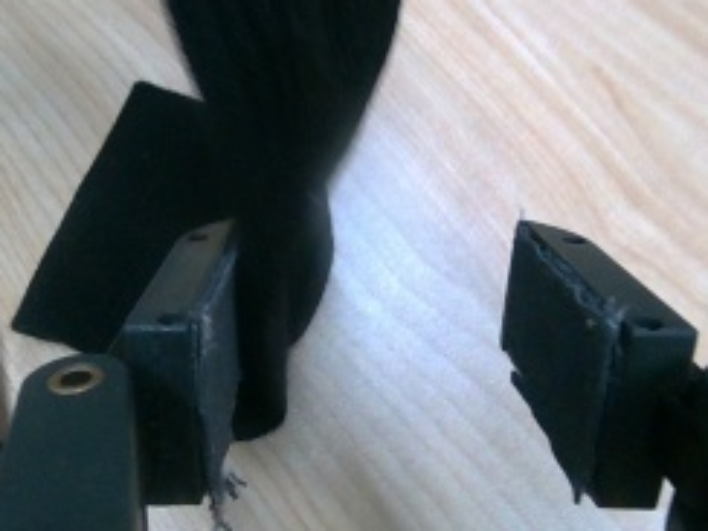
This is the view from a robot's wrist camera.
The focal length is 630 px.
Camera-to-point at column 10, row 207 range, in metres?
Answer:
Roughly 0.171 m.
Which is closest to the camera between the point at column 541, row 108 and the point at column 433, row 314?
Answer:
The point at column 433, row 314.
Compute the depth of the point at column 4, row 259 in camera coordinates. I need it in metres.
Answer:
Roughly 0.164 m.
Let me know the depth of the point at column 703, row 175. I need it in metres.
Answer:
Roughly 0.204 m.
